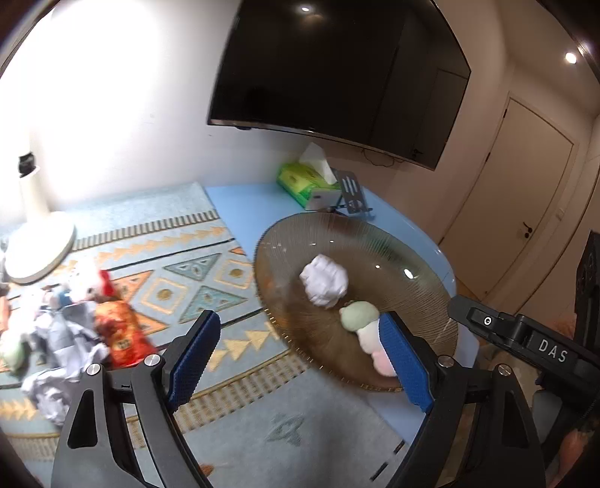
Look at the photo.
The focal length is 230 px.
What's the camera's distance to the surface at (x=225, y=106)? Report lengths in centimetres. The surface at (x=225, y=106) sits about 26.8 cm away.
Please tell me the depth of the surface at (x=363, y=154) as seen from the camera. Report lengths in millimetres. It's roughly 659 mm from the lens.
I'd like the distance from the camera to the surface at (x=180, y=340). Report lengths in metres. 0.082 m.
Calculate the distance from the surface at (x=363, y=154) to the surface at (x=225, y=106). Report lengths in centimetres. 50.6 cm or so.
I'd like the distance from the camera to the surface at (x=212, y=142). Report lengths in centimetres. The surface at (x=212, y=142) sits about 39.0 cm away.
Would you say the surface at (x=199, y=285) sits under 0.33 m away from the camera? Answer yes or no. Yes.
